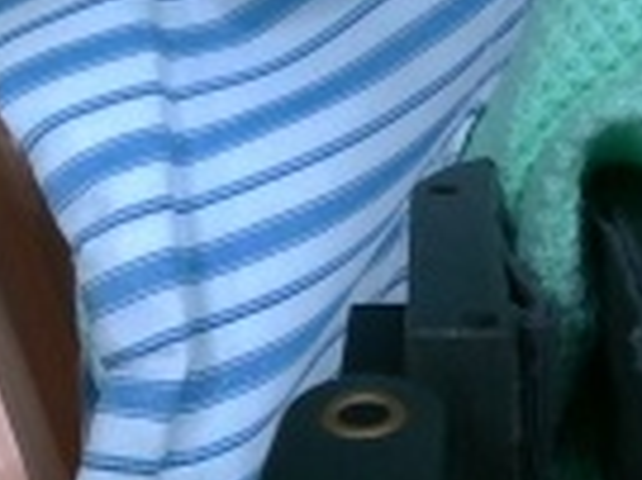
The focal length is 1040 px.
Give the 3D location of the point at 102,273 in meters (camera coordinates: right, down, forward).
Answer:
(-0.023, 0.003, 0.117)

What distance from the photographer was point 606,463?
85mm

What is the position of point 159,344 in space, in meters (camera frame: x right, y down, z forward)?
(-0.017, 0.011, 0.115)

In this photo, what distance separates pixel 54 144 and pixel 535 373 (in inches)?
2.51

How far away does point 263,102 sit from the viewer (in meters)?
0.124

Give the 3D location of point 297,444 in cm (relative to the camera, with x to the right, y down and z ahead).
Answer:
(-0.1, 1.3, 6.5)

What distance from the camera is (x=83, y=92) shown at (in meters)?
0.122

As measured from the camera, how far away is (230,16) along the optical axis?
0.127m

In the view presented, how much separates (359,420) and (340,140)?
0.180ft

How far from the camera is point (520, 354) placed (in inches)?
3.15

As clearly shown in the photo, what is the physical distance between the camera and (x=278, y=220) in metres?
0.119

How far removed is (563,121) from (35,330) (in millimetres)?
130

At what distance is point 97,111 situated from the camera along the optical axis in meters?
0.121

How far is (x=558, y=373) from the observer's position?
0.281 ft

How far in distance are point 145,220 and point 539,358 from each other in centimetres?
5.3

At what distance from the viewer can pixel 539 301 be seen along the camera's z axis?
0.083m
